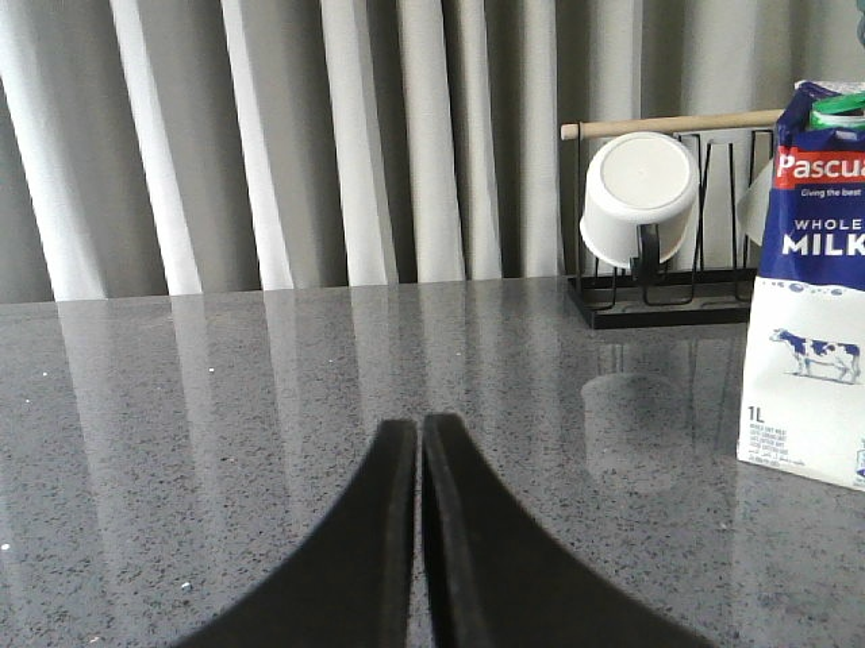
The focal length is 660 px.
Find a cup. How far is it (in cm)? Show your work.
Location: (641, 176)
Opposite edges: (615, 266), (659, 134)
Apparent span = √((659 − 615)² + (266 − 134)²) = 139 px
Real span ≈ 11.9 cm
Depth = focal length × real span / apparent span = 660 × 11.9 / 139 = 56.5 cm
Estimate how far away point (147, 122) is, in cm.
75.6
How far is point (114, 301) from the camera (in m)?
0.815
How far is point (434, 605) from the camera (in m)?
0.086
